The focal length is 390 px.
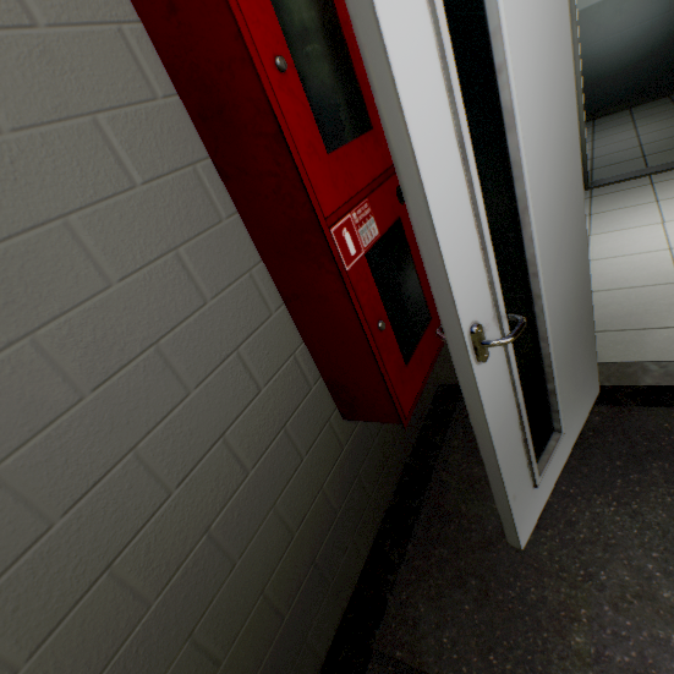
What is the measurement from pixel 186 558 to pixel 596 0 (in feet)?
28.8

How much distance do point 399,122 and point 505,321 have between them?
650 millimetres

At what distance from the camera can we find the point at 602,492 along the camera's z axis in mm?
1579

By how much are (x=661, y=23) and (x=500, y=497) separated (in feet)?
26.6

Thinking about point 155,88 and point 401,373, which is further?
point 401,373

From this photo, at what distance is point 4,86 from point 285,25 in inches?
26.2

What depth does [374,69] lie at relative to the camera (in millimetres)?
796

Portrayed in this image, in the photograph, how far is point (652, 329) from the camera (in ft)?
7.33

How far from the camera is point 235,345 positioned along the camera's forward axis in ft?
3.94

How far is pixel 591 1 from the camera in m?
6.15

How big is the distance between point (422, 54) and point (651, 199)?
3.88 m

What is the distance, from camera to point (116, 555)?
88cm

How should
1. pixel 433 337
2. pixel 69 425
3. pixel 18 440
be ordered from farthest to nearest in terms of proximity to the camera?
1. pixel 433 337
2. pixel 69 425
3. pixel 18 440

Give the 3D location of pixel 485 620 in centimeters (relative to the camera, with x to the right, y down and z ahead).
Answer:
(53, 101, 136)

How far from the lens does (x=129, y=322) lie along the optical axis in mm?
943

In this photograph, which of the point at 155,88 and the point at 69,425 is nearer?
the point at 69,425

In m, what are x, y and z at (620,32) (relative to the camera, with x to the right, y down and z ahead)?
(4.37, -4.68, 6.19)

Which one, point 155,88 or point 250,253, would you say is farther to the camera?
point 250,253

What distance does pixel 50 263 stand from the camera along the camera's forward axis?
0.82 meters

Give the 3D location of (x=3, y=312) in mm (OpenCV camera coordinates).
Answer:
(-637, -46, 750)

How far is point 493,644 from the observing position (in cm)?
129

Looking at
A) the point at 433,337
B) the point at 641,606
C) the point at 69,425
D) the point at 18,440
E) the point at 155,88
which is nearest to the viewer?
the point at 18,440

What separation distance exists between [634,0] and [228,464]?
338 inches
